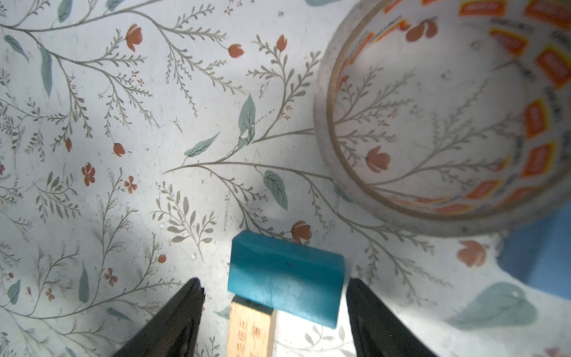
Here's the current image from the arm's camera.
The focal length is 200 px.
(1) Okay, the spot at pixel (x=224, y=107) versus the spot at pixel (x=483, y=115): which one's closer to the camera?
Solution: the spot at pixel (x=483, y=115)
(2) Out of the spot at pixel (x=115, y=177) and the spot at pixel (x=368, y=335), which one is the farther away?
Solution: the spot at pixel (x=115, y=177)
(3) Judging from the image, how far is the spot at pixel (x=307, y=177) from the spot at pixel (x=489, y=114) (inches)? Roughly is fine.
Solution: 3 inches
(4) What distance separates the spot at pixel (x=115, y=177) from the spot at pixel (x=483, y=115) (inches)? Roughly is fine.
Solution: 9 inches
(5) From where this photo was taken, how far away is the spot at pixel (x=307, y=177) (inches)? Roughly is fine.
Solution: 4 inches
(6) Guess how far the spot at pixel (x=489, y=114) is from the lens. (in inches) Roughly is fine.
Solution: 3 inches
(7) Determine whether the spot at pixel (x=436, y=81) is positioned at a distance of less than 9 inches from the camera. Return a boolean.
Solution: true
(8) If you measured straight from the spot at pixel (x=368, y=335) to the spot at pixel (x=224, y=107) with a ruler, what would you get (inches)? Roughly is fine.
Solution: 5 inches
